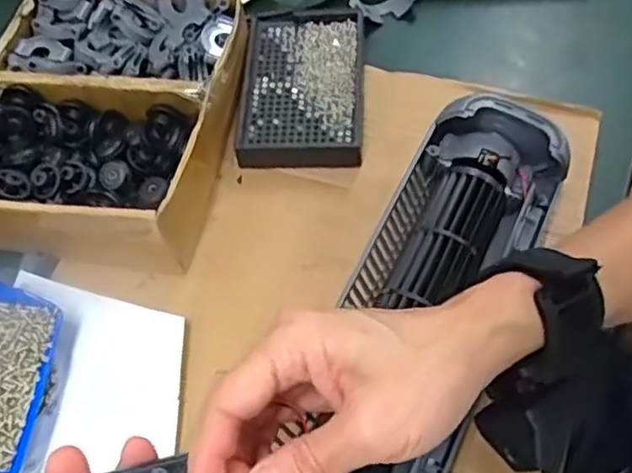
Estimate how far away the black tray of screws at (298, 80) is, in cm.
49.9
